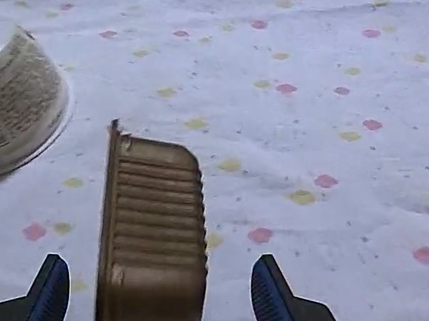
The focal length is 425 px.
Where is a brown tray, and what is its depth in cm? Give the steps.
Pixel: (151, 231)
Endpoints: (99, 244), (206, 252)
Span in pixels = sqrt((206 - 99)**2 + (252 - 244)**2) = 107 px
Real span ~ 2.8 cm
Distance from the camera = focal length * real span / span in pixels = 425 * 2.8 / 107 = 11.1 cm
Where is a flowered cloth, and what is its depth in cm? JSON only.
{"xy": [370, 55], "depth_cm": 22.0}
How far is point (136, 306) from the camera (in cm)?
10.1
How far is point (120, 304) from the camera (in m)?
0.100
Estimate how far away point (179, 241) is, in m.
0.110
